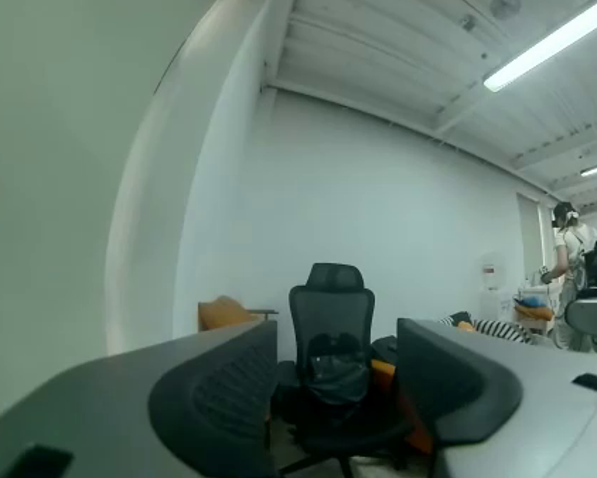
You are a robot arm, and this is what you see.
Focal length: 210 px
In this photo, of the bag located at 335,371 and pixel 321,67, the one closer to the camera is the bag located at 335,371.
Seen from the camera, of the chair located at 330,300 and pixel 413,85 the further one is pixel 413,85.
Out of pixel 422,82 and pixel 333,283, the one further from the camera is pixel 422,82.
Of pixel 524,112 and pixel 522,193, nearest the camera position is pixel 524,112.
The z-distance from the camera to pixel 287,176 is 1.82 m.
